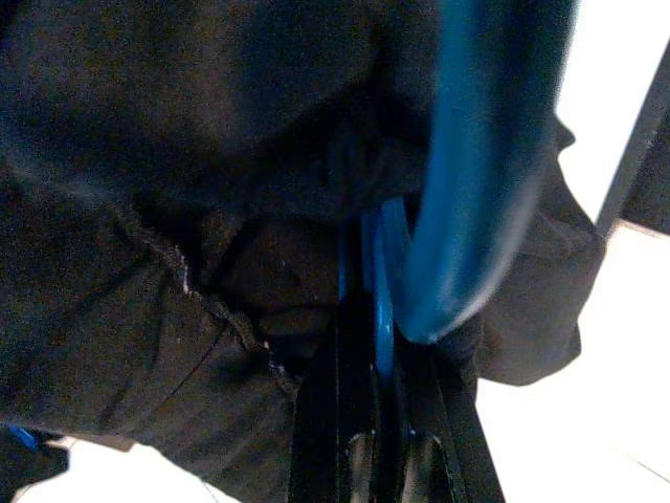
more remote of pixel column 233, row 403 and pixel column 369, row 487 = pixel column 233, row 403
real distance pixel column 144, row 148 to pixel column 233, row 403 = 71 millimetres
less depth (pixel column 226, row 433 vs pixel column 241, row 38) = pixel column 241, row 38
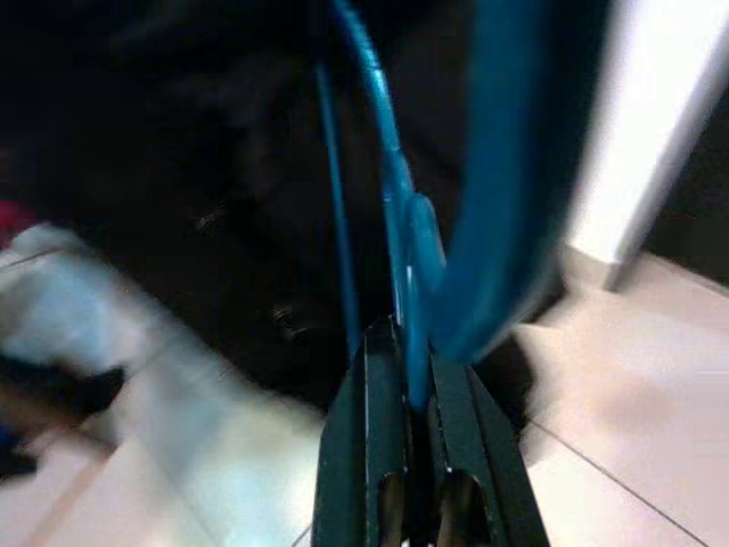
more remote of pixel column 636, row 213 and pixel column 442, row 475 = pixel column 636, row 213
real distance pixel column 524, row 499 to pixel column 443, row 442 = 15 millimetres
